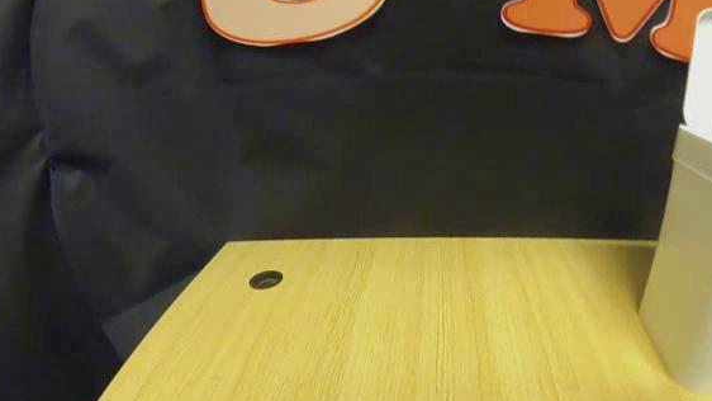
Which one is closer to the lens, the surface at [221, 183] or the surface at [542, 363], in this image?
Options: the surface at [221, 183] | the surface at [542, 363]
the surface at [542, 363]
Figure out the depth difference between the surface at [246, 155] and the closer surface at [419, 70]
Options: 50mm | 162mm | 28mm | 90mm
90mm
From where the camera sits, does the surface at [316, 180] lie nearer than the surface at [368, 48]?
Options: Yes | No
No
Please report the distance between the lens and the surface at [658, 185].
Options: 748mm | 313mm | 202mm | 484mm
484mm
